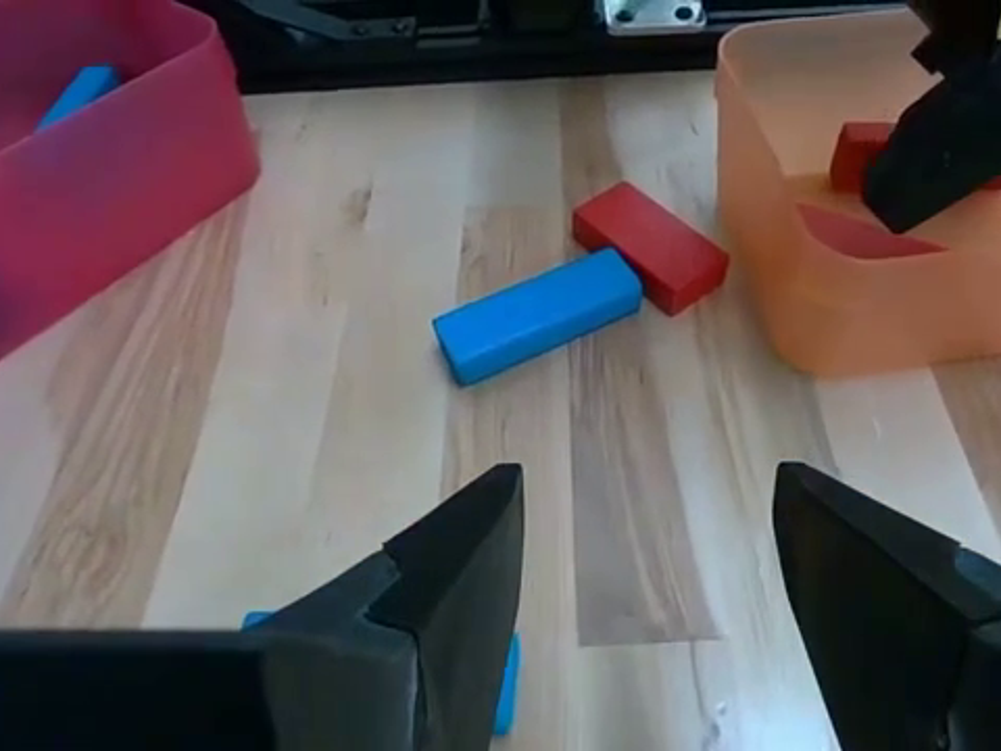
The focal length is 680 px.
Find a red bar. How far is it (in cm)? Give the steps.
Location: (649, 247)
Endpoints: (591, 198), (708, 293)
Size in pixels = √((708 - 591)² + (293 - 198)²) = 151 px
Physical size ≈ 6.4 cm
Distance = focal length · physical size / size in pixels = 680 · 6.4 / 151 = 28.8 cm
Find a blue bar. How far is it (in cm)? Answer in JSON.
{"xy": [536, 316], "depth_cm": 24.6}
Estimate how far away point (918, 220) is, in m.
0.178
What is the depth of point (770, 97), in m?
0.274
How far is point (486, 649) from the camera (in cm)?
8.5
